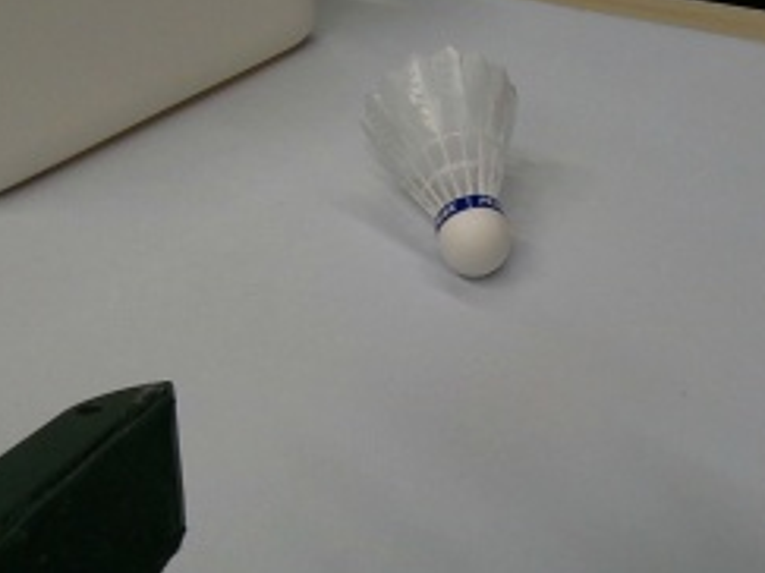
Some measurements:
Suppose the length of the white feathered shuttlecock minus the length of the stiff rounded cork came out above zero. Must something have gone wrong?
no
If someone claimed the stiff rounded cork is smaller than the white feathered shuttlecock, would they be in error?
no
